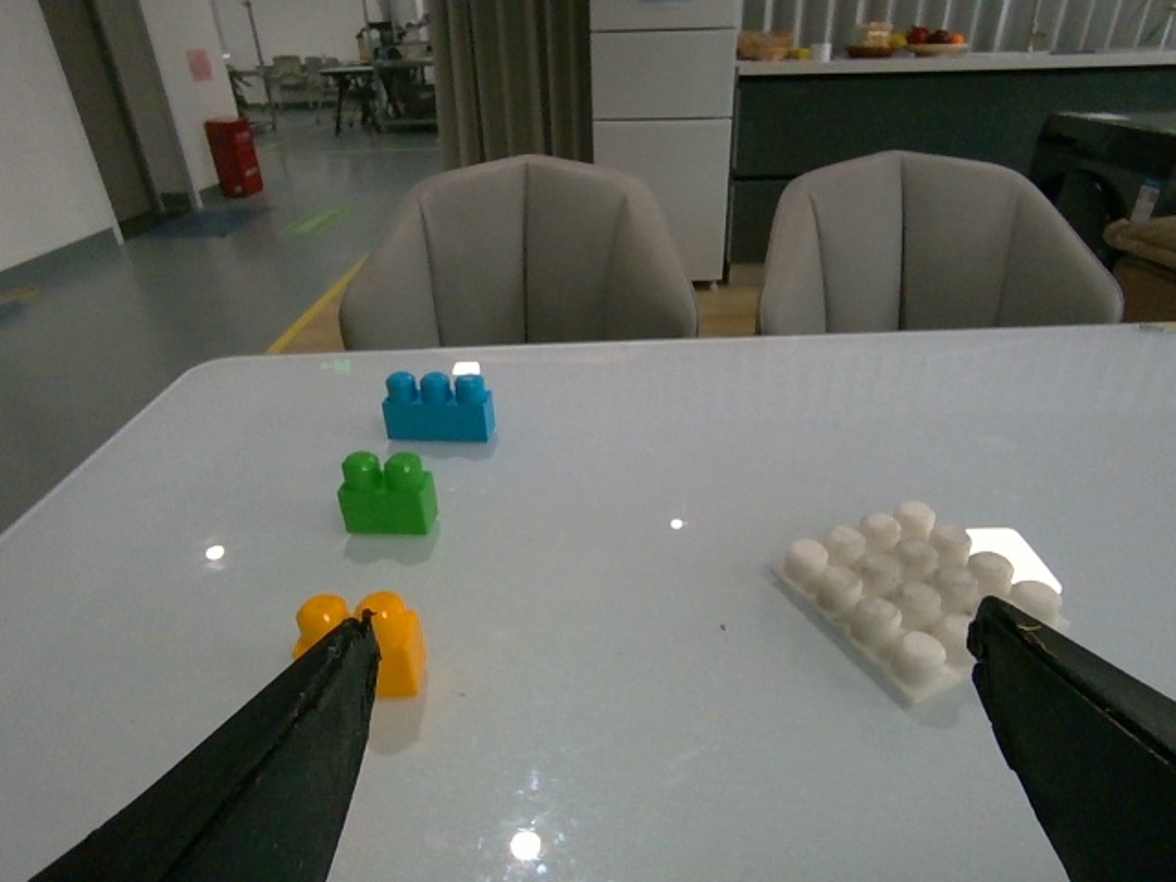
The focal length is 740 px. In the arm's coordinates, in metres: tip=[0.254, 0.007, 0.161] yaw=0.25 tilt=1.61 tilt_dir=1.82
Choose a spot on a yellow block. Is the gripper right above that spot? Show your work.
Yellow block: pixel (399, 658)
Going straight down, the gripper lands: below the picture
Gap right in the picture ≈ -0.107 m
Gap up in the picture ≈ 0.222 m
Picture right, in the arm's axes = (cos(yaw), sin(yaw)) = (cos(0.25), sin(0.25)) = (0.969, 0.247)
Picture up, in the arm's axes = (-sin(yaw), cos(yaw)) = (-0.247, 0.969)
Move = gap right × picture right + gap up × picture up = -0.107 × (0.969, 0.247) + 0.222 × (-0.247, 0.969) = (-0.159, 0.189) m
Target = tip + move = (0.254, 0.007) + (-0.159, 0.189) = (0.095, 0.196) m
Length of the move = √((-0.159)² + 0.189²) = 0.247 m
Lined up (within 0.02 m)? 0.247 ≥ 0.02, so no
